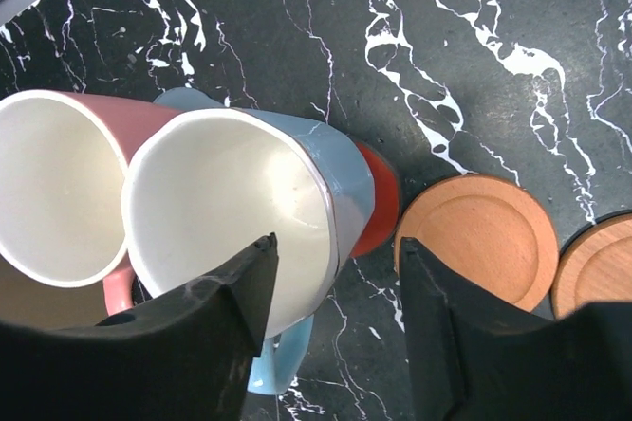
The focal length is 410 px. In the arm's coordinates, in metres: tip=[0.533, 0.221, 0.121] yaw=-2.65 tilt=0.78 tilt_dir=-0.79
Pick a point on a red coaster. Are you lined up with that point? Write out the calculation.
Red coaster: at (381, 222)
Spot straight below the gripper: (383, 206)
Gap right in the picture ≈ -0.001 m
Gap up in the picture ≈ -0.010 m
Picture right, in the arm's axes = (cos(yaw), sin(yaw)) = (cos(-2.65), sin(-2.65)) = (-0.882, -0.472)
Picture up, in the arm's axes = (-sin(yaw), cos(yaw)) = (0.472, -0.882)
Move = gap right × picture right + gap up × picture up = -0.001 × (-0.882, -0.472) + (-0.010) × (0.472, -0.882) = (-0.004, 0.009) m
Target = tip + move = (0.533, 0.221) + (-0.004, 0.009) = (0.529, 0.230) m
Length of the move = √((-0.004)² + 0.009²) = 0.010 m
Lined up (within 0.02 m)? 0.010 < 0.02, so yes
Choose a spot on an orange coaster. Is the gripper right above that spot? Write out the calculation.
Orange coaster: at (477, 219)
Spot straight below the gripper: (383, 206)
Gap right in the picture ≈ 0.054 m
Gap up in the picture ≈ -0.006 m
Picture right, in the arm's axes = (cos(yaw), sin(yaw)) = (cos(-2.65), sin(-2.65)) = (-0.882, -0.472)
Picture up, in the arm's axes = (-sin(yaw), cos(yaw)) = (0.472, -0.882)
Move = gap right × picture right + gap up × picture up = 0.054 × (-0.882, -0.472) + (-0.006) × (0.472, -0.882) = (-0.050, -0.020) m
Target = tip + move = (0.533, 0.221) + (-0.050, -0.020) = (0.483, 0.201) m
Length of the move = √((-0.050)² + (-0.020)²) = 0.054 m
Lined up (within 0.02 m)? 0.054 ≥ 0.02, so no
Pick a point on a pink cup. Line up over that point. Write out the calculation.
Pink cup: at (58, 140)
Spot straight below the gripper: (383, 206)
Gap right in the picture ≈ -0.134 m
Gap up in the picture ≈ 0.038 m
Picture right, in the arm's axes = (cos(yaw), sin(yaw)) = (cos(-2.65), sin(-2.65)) = (-0.882, -0.472)
Picture up, in the arm's axes = (-sin(yaw), cos(yaw)) = (0.472, -0.882)
Move = gap right × picture right + gap up × picture up = -0.134 × (-0.882, -0.472) + 0.038 × (0.472, -0.882) = (0.136, 0.030) m
Target = tip + move = (0.533, 0.221) + (0.136, 0.030) = (0.669, 0.251) m
Length of the move = √(0.136² + 0.030²) = 0.139 m
Lined up before moving (within 0.02 m)? 0.139 ≥ 0.02, so no
